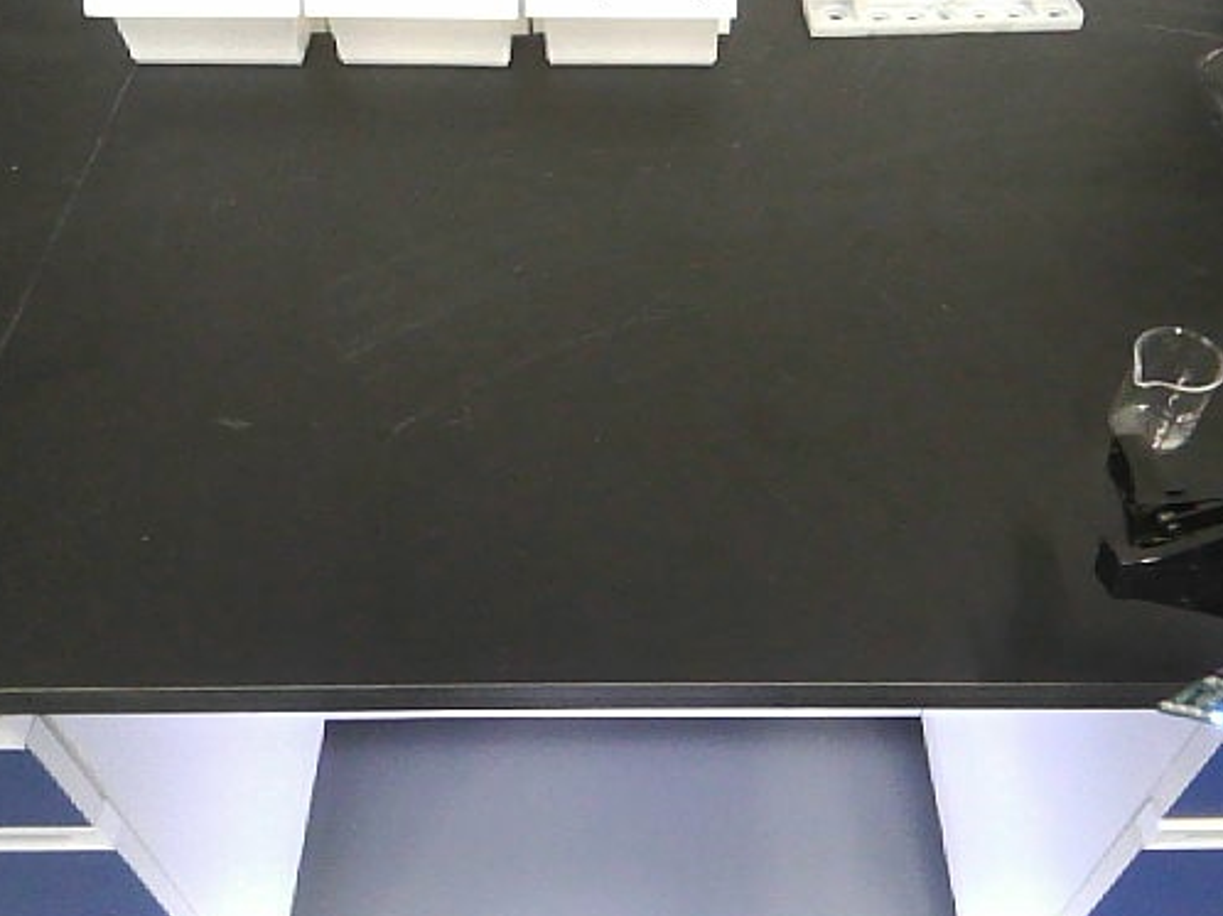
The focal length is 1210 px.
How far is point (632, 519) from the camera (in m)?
0.654
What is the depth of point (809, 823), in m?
1.344
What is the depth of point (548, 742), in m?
1.413
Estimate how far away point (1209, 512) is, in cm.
49.9
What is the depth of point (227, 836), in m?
0.987
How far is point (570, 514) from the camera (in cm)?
65.5
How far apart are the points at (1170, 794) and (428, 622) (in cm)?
47.8
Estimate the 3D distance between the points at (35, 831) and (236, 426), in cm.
31.9
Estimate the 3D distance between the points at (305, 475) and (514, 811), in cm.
77.8
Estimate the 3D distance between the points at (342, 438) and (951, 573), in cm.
34.5
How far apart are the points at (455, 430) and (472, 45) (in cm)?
37.3
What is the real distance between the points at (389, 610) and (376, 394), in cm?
15.4
